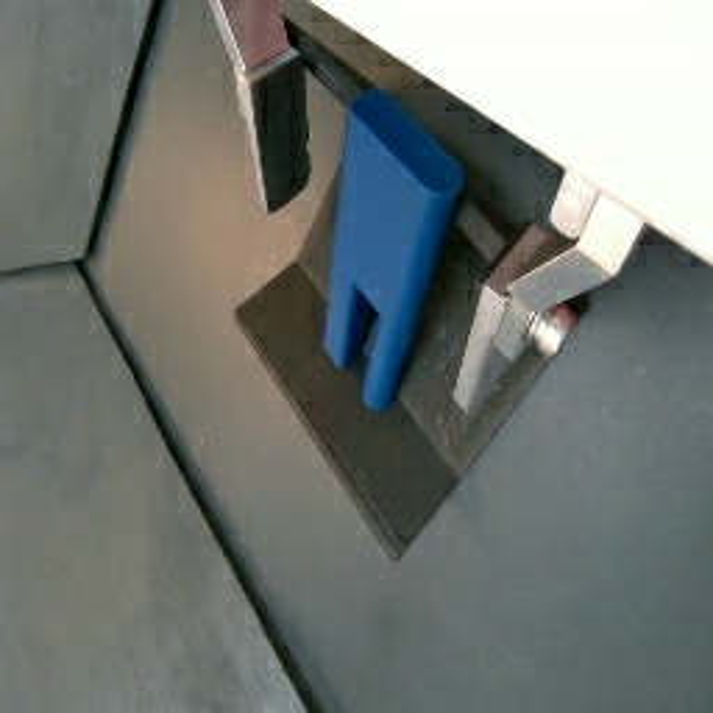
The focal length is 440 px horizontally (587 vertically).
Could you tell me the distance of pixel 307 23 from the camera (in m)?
0.226

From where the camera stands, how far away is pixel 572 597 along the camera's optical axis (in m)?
0.181

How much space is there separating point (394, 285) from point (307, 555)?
15.7 centimetres

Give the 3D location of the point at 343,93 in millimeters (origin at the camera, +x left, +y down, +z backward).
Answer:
(1, -68, -150)

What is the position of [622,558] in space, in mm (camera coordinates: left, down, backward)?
(-108, 60, -170)

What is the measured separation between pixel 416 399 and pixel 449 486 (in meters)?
0.033

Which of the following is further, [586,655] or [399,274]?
[586,655]

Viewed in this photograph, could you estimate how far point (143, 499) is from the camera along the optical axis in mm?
295

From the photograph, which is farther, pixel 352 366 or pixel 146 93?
pixel 146 93

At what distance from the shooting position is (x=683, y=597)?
160 millimetres

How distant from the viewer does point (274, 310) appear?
8.71 inches

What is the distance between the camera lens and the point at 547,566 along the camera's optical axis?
0.185 meters

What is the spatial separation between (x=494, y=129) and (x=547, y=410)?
0.091m

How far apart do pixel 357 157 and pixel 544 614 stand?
163mm

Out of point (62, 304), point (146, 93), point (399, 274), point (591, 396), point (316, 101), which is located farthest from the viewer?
point (62, 304)

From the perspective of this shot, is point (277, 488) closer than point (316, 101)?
No

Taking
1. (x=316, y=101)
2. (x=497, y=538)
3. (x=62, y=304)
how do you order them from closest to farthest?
(x=497, y=538) < (x=316, y=101) < (x=62, y=304)

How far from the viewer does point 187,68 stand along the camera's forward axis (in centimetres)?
27.6

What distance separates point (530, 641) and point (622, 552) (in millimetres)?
51

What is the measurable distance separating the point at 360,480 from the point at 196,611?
5.94 inches

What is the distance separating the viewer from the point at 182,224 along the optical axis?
0.292 m

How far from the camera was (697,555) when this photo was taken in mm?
157

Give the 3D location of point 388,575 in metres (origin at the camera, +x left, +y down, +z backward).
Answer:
(-0.021, 0.087, -0.229)
